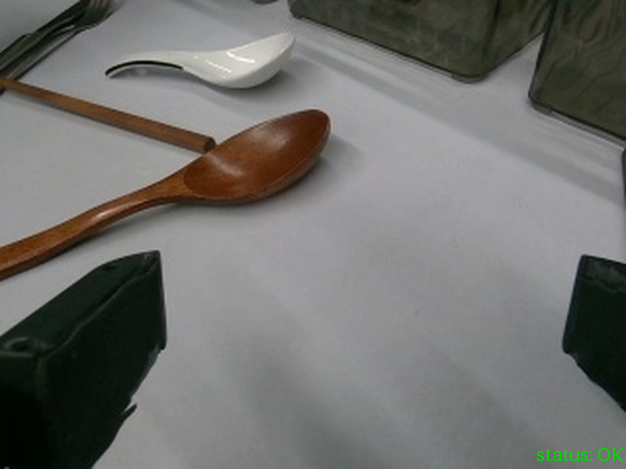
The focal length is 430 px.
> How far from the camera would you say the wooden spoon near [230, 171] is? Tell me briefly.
17.5 centimeters or so.
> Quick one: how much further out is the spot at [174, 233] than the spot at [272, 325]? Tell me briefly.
It's 3.4 centimeters farther away.
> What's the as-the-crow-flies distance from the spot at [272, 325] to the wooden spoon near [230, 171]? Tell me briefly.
Somewhere around 6.8 centimeters.
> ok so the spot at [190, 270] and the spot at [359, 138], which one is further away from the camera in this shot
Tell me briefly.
The spot at [359, 138], it's more distant.
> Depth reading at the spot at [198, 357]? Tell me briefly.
Estimated at 14.0 centimeters.
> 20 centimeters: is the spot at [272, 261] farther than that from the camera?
No.
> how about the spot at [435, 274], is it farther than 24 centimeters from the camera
No.
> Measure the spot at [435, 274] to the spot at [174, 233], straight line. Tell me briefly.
~10.5 centimeters
